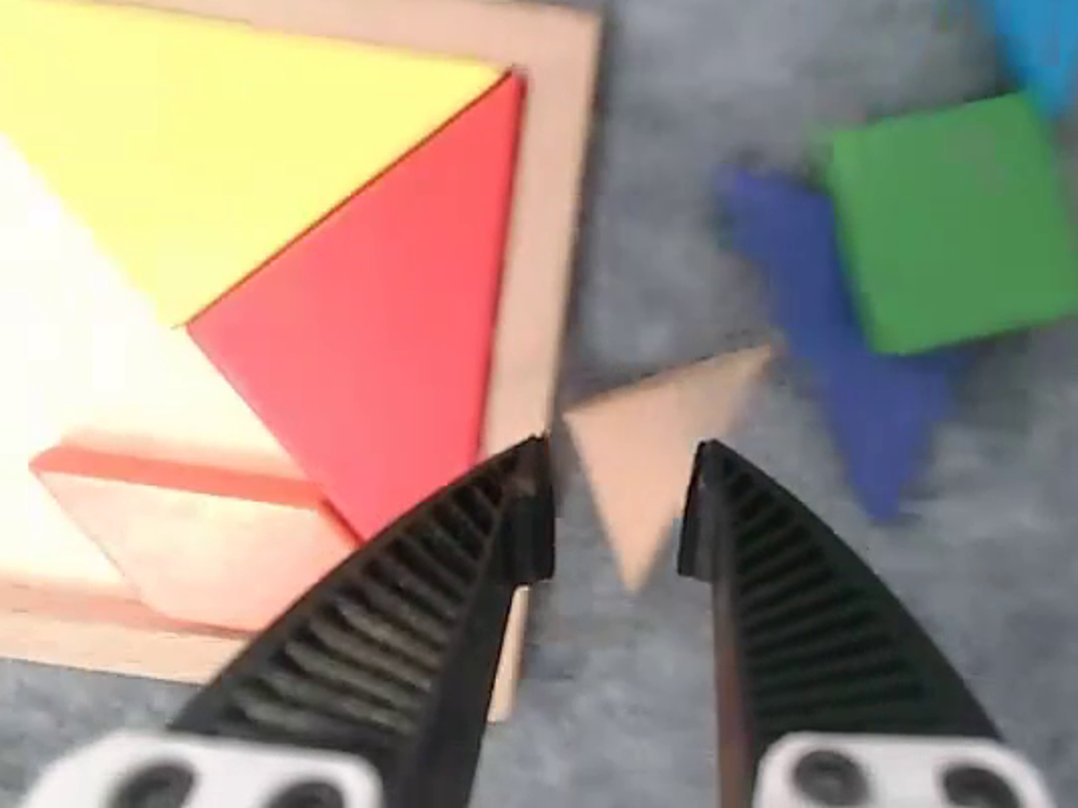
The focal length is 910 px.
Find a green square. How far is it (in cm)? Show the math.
Location: (960, 242)
Edge pixels: (924, 113), (984, 334)
Apparent size = √((984 - 924)² + (334 - 113)²) = 229 px
Physical size ≈ 3.4 cm
Depth = focal length · physical size / apparent size = 910 · 3.4 / 229 = 13.5 cm
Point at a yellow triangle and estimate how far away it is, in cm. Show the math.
Location: (198, 138)
Edge pixels: (186, 320), (233, 25)
Apparent size = √((233 - 186)² + (320 - 25)²) = 299 px
Physical size ≈ 4.8 cm
Depth = focal length · physical size / apparent size = 910 · 4.8 / 299 = 14.6 cm
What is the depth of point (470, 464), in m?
0.154
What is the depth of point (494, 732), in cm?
17.3
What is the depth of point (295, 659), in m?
0.086
